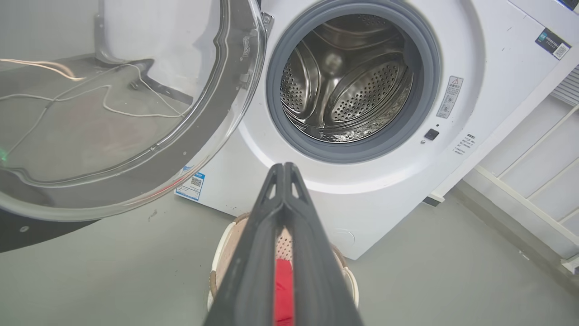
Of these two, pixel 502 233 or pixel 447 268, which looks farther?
pixel 502 233

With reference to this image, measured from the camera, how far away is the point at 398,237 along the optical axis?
37.04 inches

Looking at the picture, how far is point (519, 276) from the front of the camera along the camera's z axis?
1060mm

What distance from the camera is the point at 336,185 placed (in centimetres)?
57.1

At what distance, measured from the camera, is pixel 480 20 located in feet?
1.13

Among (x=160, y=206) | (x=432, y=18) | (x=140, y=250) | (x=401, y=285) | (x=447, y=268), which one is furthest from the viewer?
(x=447, y=268)

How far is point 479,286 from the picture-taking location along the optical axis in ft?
2.94

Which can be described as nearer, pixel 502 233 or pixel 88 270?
pixel 88 270

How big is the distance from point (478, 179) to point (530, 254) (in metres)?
0.56

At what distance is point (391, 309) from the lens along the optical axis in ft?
2.17

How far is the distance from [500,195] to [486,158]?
0.29m

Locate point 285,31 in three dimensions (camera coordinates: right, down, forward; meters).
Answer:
(-0.006, -0.231, 0.405)

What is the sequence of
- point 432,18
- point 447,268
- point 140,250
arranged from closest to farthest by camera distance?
1. point 432,18
2. point 140,250
3. point 447,268

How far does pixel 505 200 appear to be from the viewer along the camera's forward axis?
1532mm

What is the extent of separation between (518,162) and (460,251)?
94.1cm

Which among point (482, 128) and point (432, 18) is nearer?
point (432, 18)

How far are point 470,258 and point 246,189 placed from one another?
1.15 meters

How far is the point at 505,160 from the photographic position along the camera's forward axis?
1.50 metres

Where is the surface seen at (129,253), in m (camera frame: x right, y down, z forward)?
(-0.373, 0.225, 0.506)

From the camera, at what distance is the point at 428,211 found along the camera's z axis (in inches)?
47.75

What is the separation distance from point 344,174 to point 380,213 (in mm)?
157

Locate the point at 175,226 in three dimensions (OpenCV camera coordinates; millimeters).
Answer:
(-310, 189, 602)

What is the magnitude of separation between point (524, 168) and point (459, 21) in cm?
170.4
